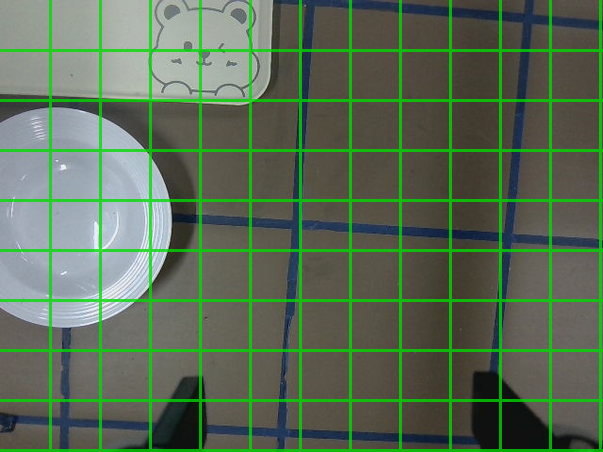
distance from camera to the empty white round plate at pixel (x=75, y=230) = 47cm
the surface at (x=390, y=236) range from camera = 49cm
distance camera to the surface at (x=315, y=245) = 49cm
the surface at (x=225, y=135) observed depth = 47cm
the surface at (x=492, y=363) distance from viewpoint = 50cm
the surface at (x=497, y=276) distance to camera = 50cm
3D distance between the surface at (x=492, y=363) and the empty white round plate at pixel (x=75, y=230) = 49cm
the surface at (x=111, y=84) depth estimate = 46cm
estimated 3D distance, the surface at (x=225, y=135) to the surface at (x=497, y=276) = 34cm
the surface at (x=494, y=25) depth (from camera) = 47cm
